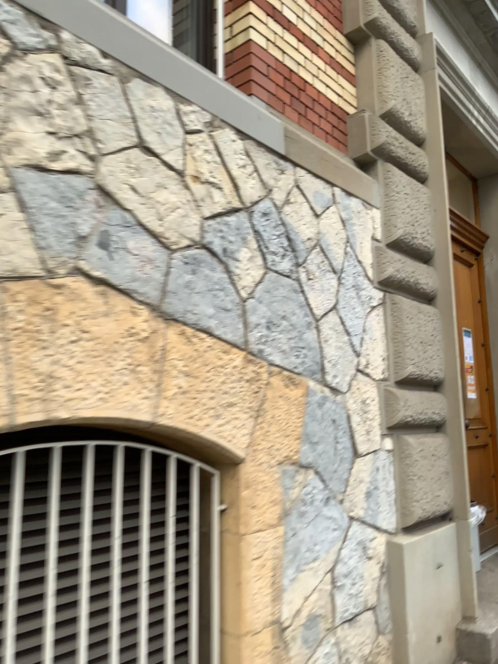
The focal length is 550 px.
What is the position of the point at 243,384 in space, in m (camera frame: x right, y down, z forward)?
(-0.02, 0.23, 2.12)

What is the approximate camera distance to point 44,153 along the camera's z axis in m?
1.60

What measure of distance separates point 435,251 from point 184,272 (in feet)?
6.47

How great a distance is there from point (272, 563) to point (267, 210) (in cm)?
144

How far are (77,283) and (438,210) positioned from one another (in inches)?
99.6

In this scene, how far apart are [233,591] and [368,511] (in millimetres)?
945

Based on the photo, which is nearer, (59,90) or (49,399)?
(49,399)

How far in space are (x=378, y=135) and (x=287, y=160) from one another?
0.96m

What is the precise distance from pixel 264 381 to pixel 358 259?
3.46 feet

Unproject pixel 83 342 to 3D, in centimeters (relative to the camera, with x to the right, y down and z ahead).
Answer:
(-48, 5, 162)

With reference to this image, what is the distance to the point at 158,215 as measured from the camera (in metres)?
1.90

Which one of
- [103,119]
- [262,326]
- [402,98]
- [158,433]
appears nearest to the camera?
[103,119]

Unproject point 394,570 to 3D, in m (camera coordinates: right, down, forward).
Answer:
(0.73, 1.22, 2.74)

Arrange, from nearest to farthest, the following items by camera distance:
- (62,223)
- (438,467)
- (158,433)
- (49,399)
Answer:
(49,399) → (62,223) → (158,433) → (438,467)

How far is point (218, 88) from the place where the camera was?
7.51 ft

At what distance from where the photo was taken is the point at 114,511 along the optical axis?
1.72 metres

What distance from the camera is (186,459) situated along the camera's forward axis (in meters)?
2.06

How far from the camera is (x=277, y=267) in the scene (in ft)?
7.86

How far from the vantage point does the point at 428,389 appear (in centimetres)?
314

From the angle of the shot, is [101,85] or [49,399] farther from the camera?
[101,85]

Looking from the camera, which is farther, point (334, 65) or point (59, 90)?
point (334, 65)

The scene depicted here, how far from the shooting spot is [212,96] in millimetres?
2217

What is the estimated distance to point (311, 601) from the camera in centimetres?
229
